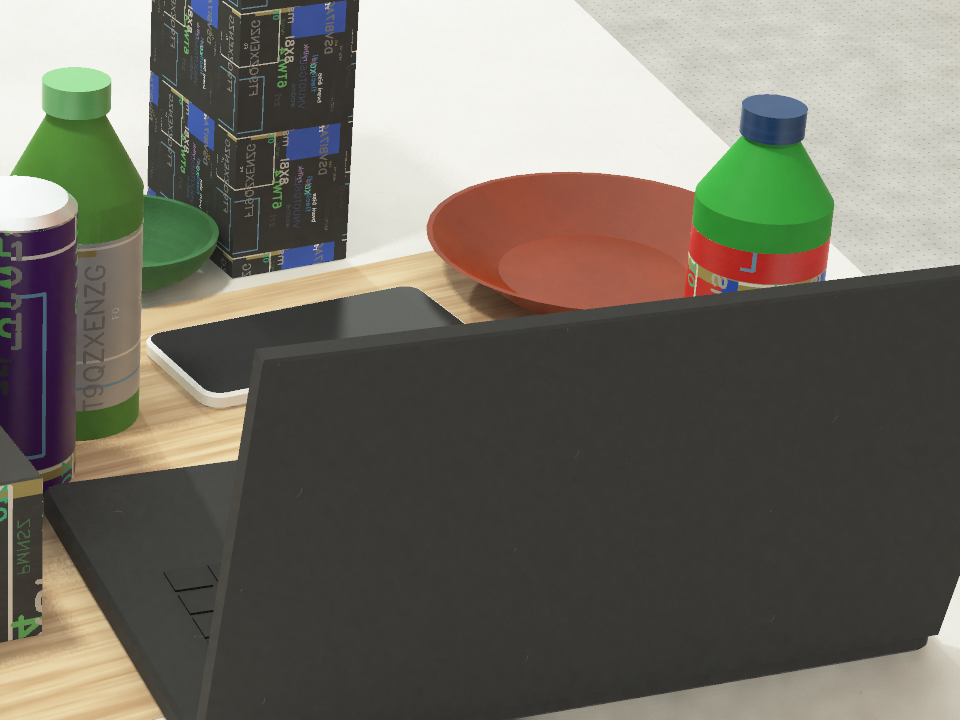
Prompt: Report the depth value at the laptop near (550, 510). Roughly is fine.
Response: 1.2 meters

Prompt: Kindly provide the distance between the plate near (568, 239) and the spot at (139, 662). Roughly is fine.
Response: 0.5 meters

Prompt: I'd like to know the distance between the laptop near (550, 510) and the spot at (954, 541). Roughly is fine.
Response: 0.2 meters

Prompt: Is it the case that the spot at (954, 541) is closer to the camera than the plate near (568, 239)? Return a boolean.
Response: true

Prompt: how far is the spot at (175, 372) from the spot at (672, 687) in real life
Roughly is fine.
Response: 0.3 meters

